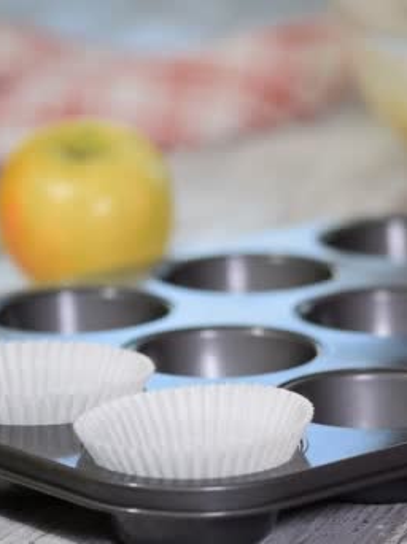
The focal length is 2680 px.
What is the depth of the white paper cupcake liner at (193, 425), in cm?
87.4
